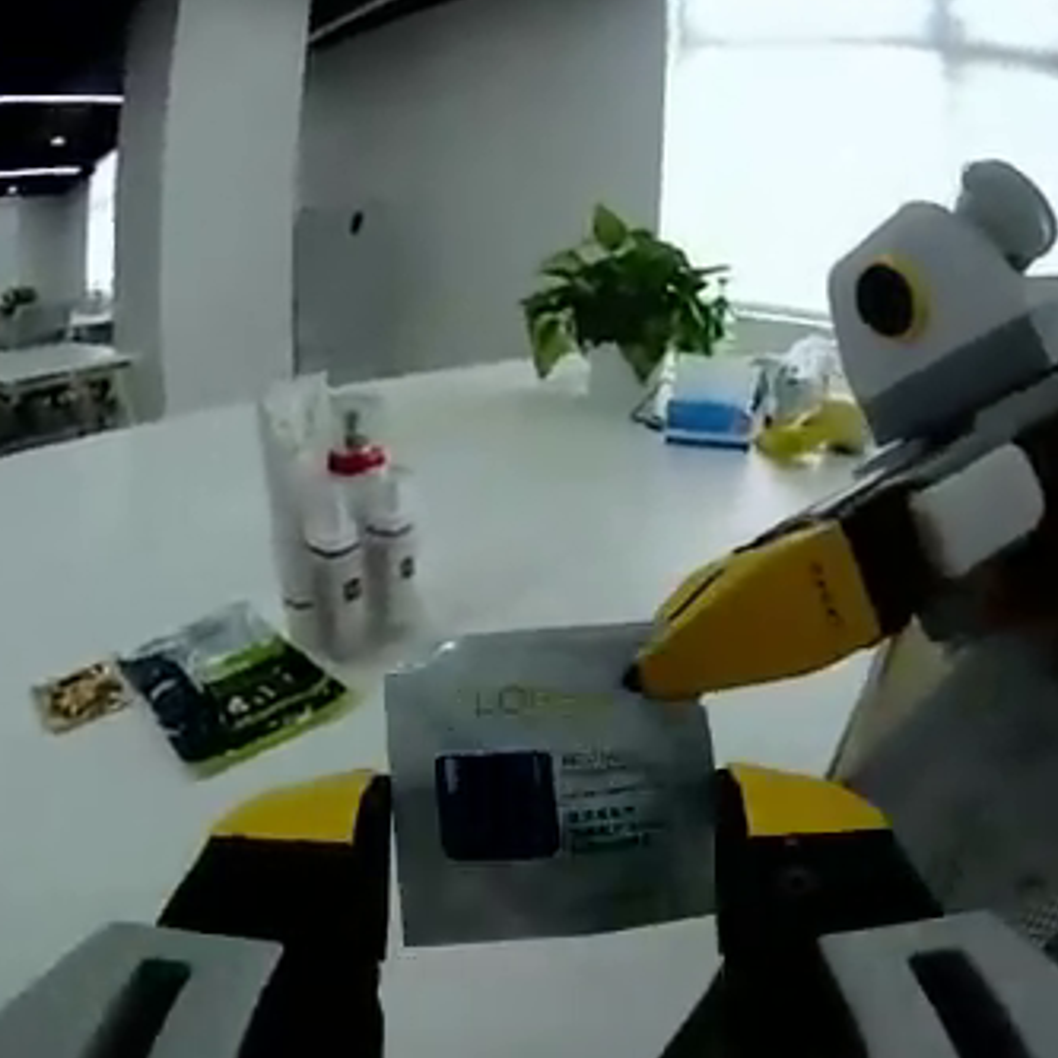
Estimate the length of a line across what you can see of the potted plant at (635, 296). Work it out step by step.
Physical size ~ 29.7 cm
Endpoints: (591, 378), (666, 241)
Size in the image = sqrt((666 - 591)**2 + (378 - 241)**2) = 156 px
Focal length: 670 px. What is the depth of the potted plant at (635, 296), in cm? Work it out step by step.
Distance from the camera = focal length * physical size / size in the image = 670 * 29.7 / 156 = 127.6 cm
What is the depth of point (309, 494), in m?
0.410
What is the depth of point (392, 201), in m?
3.268
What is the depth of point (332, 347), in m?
3.613
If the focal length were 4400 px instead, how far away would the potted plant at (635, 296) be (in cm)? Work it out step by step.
Distance from the camera = focal length * physical size / size in the image = 4400 * 29.7 / 156 = 837.7 cm
